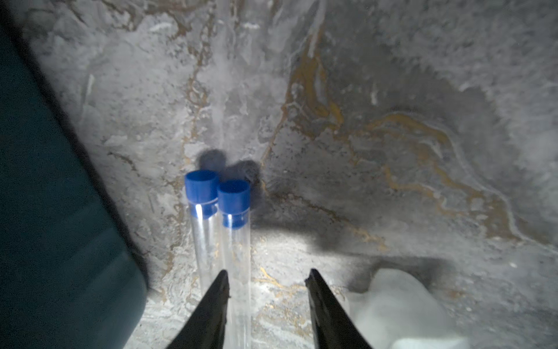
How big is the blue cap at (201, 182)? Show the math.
Physical size: about 1.5 cm
Opposite edges: (201, 169), (203, 203)
Size in the image = sqrt((203 - 201)^2 + (203 - 169)^2) = 34 px
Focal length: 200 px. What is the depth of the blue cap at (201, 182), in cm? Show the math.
Depth = focal length * physical size / size in the image = 200 * 1.5 / 34 = 8.8 cm
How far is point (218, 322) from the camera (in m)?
0.076
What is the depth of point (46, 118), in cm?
9.2
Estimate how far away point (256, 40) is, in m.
0.078
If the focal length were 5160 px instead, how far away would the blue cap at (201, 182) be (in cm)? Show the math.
Depth = focal length * physical size / size in the image = 5160 * 1.5 / 34 = 227.6 cm
